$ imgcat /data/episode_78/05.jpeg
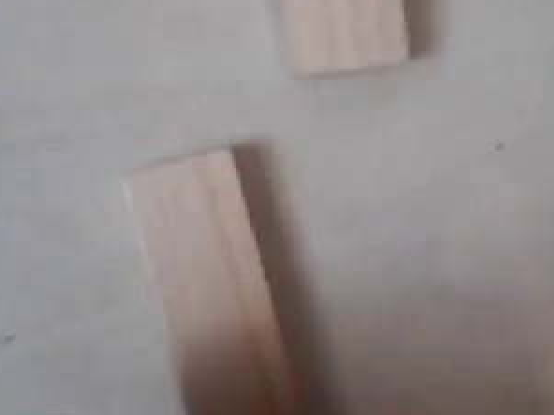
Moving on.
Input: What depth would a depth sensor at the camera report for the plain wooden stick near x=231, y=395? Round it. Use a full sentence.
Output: From the lens, the plain wooden stick near x=231, y=395 is about 14 cm away.
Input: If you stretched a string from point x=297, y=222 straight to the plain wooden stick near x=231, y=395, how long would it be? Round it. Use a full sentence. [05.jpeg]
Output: In the real scene, point x=297, y=222 and the plain wooden stick near x=231, y=395 are separated by 3 cm, point to point.
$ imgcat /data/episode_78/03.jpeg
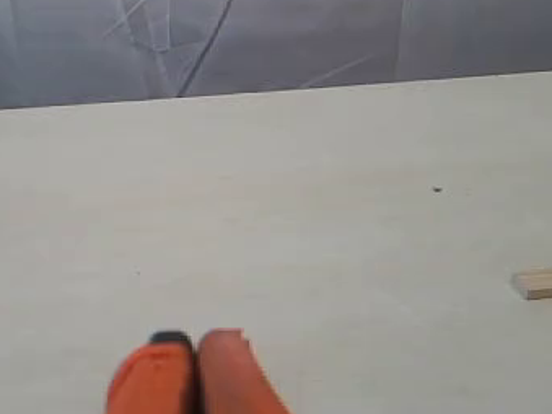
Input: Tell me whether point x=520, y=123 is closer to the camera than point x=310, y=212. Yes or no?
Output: No
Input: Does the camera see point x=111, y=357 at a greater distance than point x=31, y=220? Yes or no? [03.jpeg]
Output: No
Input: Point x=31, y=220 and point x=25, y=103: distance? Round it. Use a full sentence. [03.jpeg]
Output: The Euclidean distance from point x=31, y=220 to point x=25, y=103 measures 38 cm.
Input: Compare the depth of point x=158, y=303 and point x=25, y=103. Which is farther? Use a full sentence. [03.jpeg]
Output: Between point x=25, y=103 and point x=158, y=303, the one that lies farther from the camera is point x=25, y=103.
